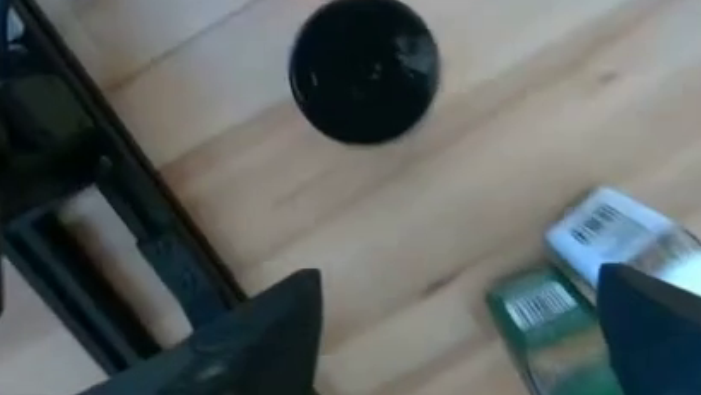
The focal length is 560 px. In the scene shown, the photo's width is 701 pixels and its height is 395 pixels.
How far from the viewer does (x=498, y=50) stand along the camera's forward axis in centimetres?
26.9

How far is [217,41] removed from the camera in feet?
0.881

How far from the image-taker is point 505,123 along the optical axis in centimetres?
27.9

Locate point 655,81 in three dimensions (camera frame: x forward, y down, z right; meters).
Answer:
(0.272, -0.060, 0.158)

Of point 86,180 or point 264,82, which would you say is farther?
point 264,82

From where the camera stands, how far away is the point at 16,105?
0.208 m

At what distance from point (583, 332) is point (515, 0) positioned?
15.8 cm

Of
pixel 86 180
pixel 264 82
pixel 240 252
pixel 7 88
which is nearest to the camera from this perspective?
pixel 7 88

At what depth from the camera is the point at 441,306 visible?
30.7 centimetres

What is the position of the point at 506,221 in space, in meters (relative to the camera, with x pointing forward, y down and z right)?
(0.293, 0.013, 0.085)

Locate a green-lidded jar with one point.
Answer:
[568,382]

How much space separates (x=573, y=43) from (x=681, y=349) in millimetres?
228

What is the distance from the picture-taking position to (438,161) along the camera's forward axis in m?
0.284

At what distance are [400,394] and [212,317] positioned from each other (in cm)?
11.8

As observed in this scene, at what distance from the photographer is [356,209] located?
292 millimetres

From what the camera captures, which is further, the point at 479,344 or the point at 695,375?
the point at 479,344

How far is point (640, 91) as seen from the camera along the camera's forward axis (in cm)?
27.3
